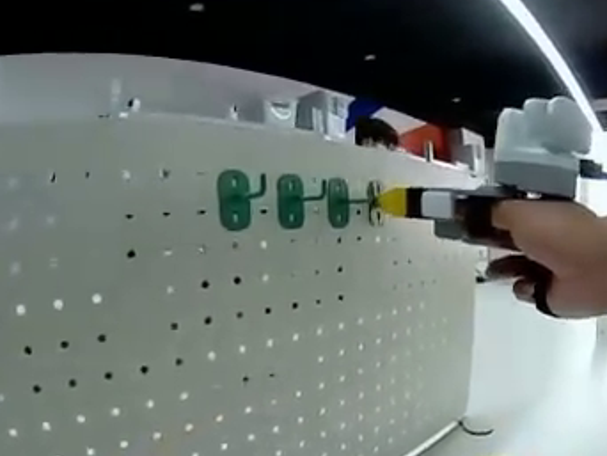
### Estimate how far the surface at x=197, y=6 lies from the surface at x=373, y=242 in the physical scene. Measure in cm. A rough figure will do.
Close to 263cm.

### Along the viewing direction, how far away is the surface at x=203, y=394? Measure in cm. A rough figure will do.
Somewhere near 25cm.

### Looking at this photo, is the surface at x=355, y=364 farther from the camera than the surface at x=538, y=334? Write 1 for yes and 0 for no.
0

